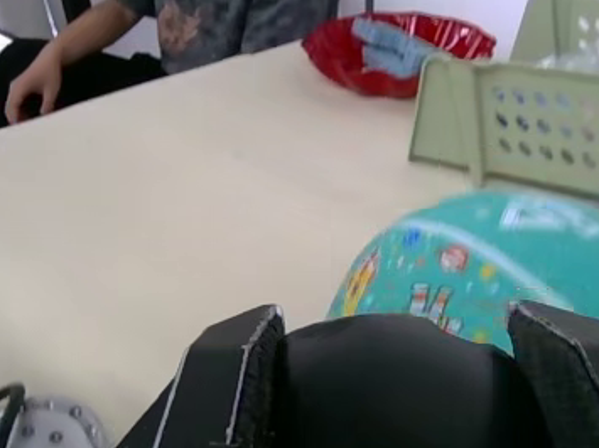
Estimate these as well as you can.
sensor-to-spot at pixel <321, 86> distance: 843 mm
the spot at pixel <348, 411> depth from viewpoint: 75 mm
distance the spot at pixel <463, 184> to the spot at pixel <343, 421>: 557 mm
